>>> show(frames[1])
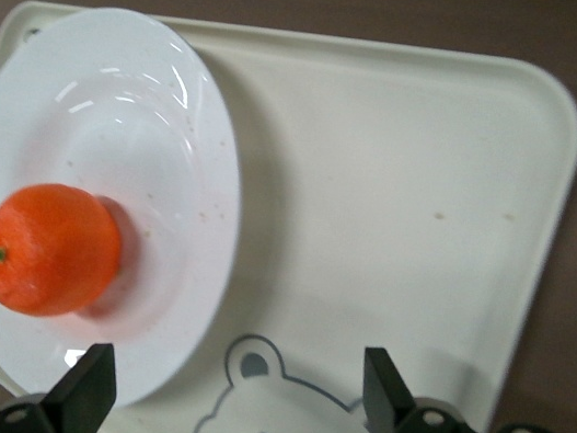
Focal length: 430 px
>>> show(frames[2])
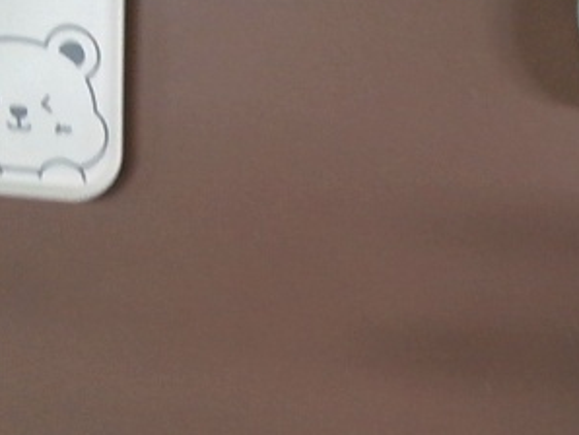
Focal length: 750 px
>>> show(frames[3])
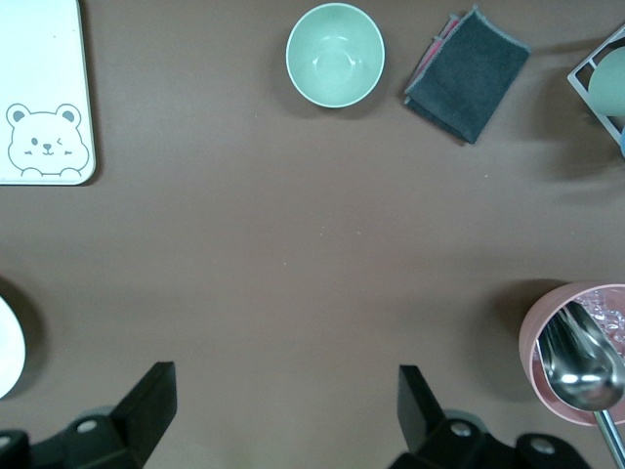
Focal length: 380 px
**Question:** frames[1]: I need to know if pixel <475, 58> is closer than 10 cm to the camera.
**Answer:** No.

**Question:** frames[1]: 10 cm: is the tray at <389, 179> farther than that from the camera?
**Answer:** Yes.

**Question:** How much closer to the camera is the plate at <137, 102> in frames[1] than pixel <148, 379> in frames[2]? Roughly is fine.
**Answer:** 32 cm.

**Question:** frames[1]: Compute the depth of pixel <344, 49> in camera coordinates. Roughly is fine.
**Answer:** 21 cm.

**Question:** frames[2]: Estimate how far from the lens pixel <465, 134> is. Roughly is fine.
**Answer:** 50 cm.

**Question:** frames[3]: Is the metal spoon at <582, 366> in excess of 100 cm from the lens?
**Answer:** No.

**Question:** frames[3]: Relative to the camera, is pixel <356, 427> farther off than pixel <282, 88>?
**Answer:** Yes.

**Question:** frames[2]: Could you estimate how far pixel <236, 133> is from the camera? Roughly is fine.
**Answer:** 51 cm.

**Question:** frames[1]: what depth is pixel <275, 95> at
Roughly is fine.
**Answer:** 22 cm.

